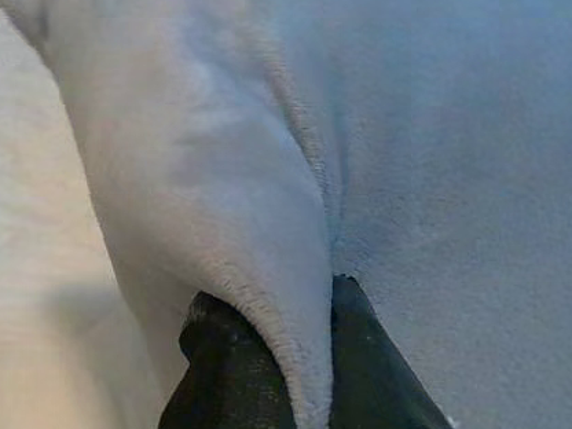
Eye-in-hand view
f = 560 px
Operator: how far is it pixel (470, 367) to the grey fabric located at (250, 191)
Robot: roughly 4.9 cm
Operator: Give me the depth of the grey fabric located at (250, 191).
Robot: roughly 7.7 cm
Operator: Answer this for the image: pixel (30, 376) closer to the camera than pixel (351, 345)? Reply YES or NO.
Robot: NO
Operator: Between pixel (470, 367) and pixel (274, 222), what's closest to the camera?
Robot: pixel (274, 222)
Operator: Pixel (351, 345) from pixel (201, 356), distance?
Robot: roughly 1.9 cm
